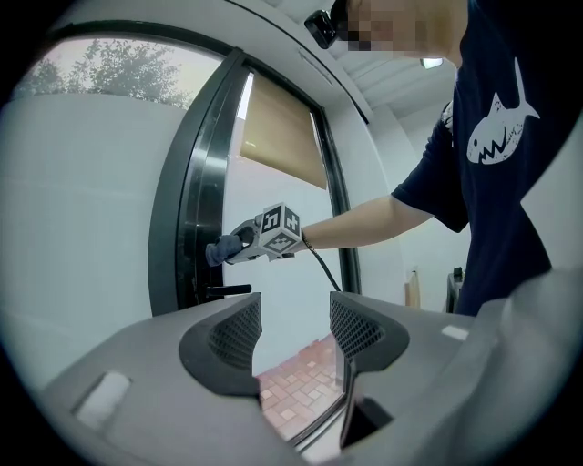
Q: How much distance separates the camera from the spot at pixel column 216, row 217 (mm)?
A: About 370 mm from the camera.
Q: ok so the spot at pixel column 257, row 286 and the spot at pixel column 416, row 206, which one is further away from the camera in this shot
A: the spot at pixel column 257, row 286
Q: I'd like the distance from the camera to the spot at pixel column 235, row 151. (in mm)
A: Maybe 452 mm.
Q: The spot at pixel column 226, row 168 and the spot at pixel column 193, row 161: which of them is farther from the lens?
A: The spot at pixel column 226, row 168.
Q: Checking: how far is the spot at pixel column 178, row 178 from my camera right now (mm)?
A: Depth: 278 mm.
Q: Estimate the true distance between the spot at pixel column 193, row 161 and the spot at pixel column 235, row 151. (in mm)
A: roughly 183 mm
